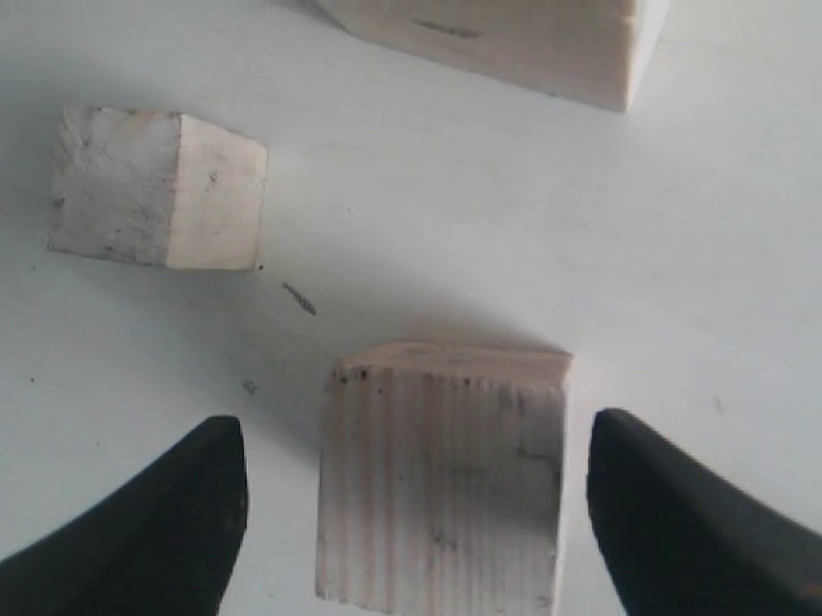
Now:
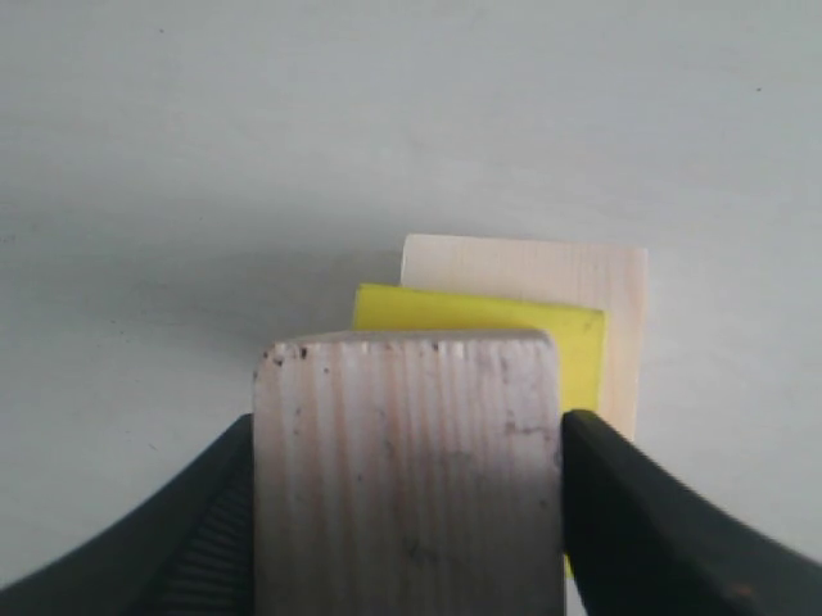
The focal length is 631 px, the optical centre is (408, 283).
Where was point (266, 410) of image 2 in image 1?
moved
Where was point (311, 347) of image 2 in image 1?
moved
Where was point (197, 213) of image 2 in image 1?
out of view
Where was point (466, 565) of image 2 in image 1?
moved
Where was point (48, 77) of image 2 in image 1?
out of view
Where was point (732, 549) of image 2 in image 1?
on the gripper
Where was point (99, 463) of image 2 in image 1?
out of view
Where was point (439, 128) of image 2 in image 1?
out of view
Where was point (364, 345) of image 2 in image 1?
moved
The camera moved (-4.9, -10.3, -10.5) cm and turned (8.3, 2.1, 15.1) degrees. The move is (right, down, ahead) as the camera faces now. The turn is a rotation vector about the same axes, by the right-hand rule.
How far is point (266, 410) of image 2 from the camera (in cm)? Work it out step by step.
In image 1: it moved, so can't triangulate
Depth by eye ≈ 10.3 cm
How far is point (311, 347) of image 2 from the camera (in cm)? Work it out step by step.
In image 1: it moved, so can't triangulate
Depth by eye ≈ 10.3 cm
